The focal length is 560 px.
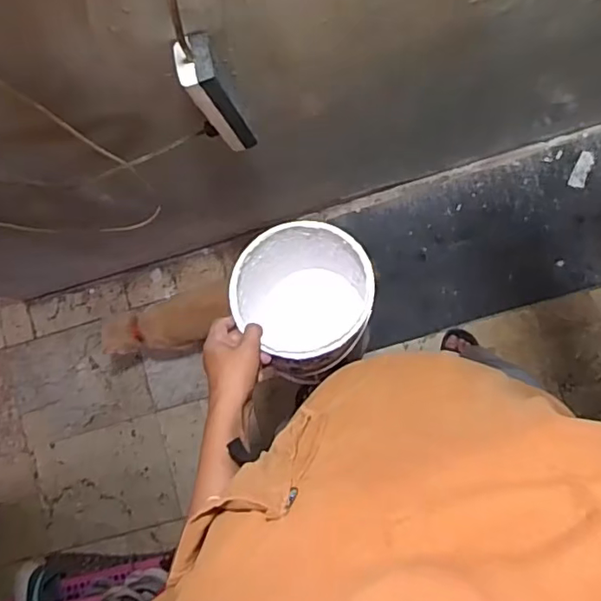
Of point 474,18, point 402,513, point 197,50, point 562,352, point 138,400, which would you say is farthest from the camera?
point 138,400

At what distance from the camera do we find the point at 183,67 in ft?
2.101

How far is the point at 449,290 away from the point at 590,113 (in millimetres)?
573

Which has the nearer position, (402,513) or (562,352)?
(402,513)

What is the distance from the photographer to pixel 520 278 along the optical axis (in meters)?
1.523

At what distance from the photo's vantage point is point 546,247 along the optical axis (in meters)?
1.516

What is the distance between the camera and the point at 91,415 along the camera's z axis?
1770mm

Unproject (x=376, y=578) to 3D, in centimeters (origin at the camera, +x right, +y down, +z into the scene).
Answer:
(3.8, 13.8, 28.1)

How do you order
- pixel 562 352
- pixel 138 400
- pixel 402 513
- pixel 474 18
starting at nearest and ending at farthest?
pixel 402 513 → pixel 474 18 → pixel 562 352 → pixel 138 400

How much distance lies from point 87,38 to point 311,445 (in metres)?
0.490

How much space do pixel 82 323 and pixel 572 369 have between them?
146.7 centimetres

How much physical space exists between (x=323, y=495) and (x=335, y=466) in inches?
1.18

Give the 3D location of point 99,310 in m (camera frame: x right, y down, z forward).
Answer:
(-0.643, 0.032, 1.800)

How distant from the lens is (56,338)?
1.795 meters

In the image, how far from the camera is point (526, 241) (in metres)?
1.523

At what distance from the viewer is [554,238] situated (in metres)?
1.511

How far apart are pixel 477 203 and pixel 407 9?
0.903 metres

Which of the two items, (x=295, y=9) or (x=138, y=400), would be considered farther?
(x=138, y=400)

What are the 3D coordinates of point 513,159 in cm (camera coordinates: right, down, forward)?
(57.3, -37.9, 152.0)

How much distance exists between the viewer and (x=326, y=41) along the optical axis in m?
0.749

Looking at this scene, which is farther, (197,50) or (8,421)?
(8,421)

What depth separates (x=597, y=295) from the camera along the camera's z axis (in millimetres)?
1483

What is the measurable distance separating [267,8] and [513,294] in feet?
3.684
